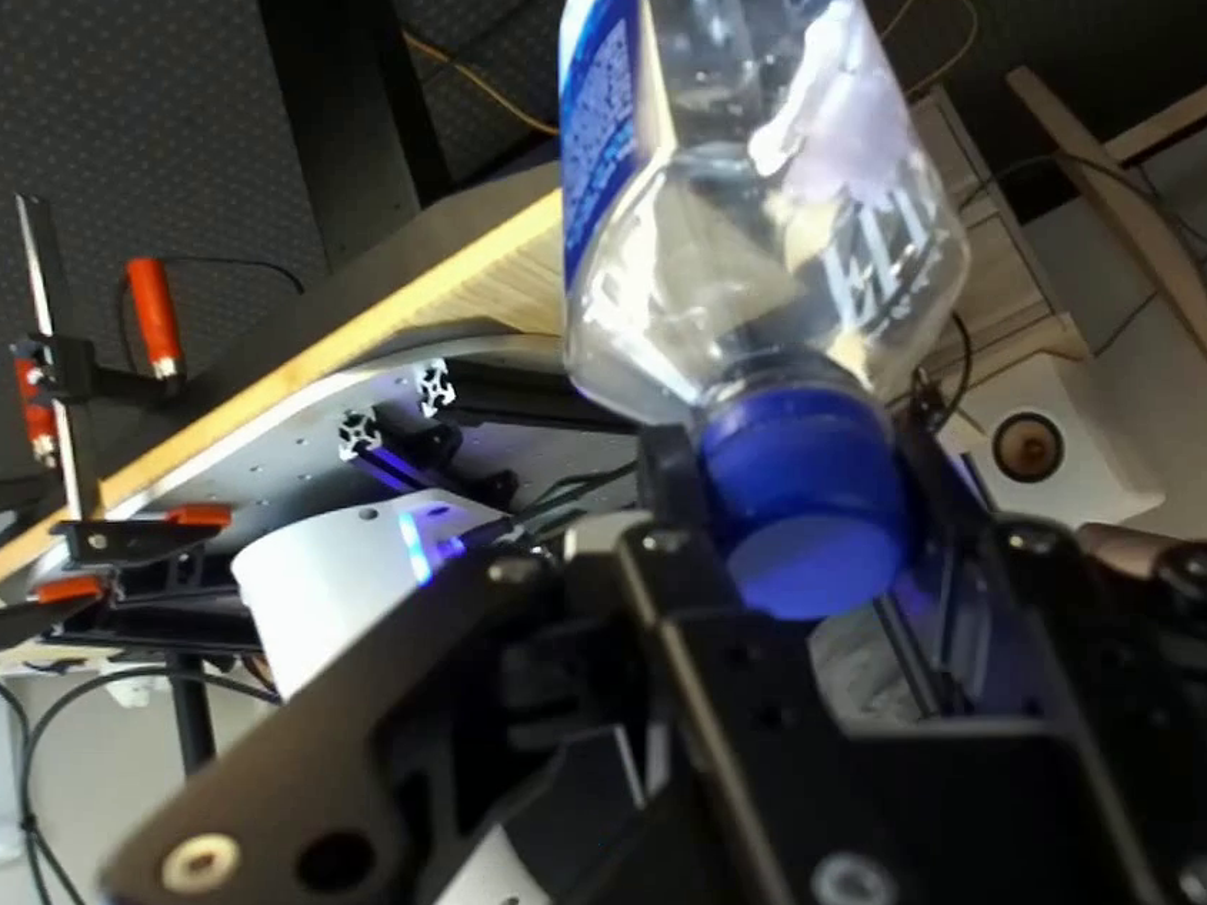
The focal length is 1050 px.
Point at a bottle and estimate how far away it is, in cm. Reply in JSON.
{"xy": [766, 239], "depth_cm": 17.7}
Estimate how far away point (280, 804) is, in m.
0.09
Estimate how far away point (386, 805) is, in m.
0.09
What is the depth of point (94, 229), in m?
1.50
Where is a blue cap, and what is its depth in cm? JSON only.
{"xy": [799, 464], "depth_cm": 15.1}
